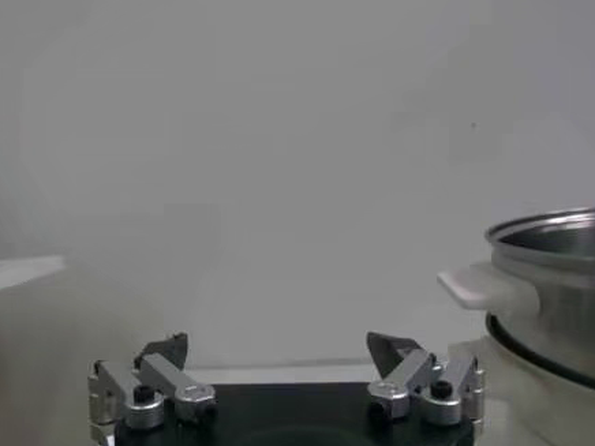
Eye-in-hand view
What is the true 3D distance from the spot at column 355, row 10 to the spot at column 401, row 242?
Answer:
They're about 0.322 m apart.
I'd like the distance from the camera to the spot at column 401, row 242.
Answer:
That's 0.647 m.
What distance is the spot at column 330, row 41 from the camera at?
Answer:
0.626 m.
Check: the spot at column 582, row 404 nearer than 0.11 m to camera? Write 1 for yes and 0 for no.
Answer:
0
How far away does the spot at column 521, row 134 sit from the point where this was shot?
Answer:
Looks like 0.620 m.
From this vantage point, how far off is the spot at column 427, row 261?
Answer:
Maybe 0.647 m.
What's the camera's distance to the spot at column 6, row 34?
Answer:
Close to 0.660 m.
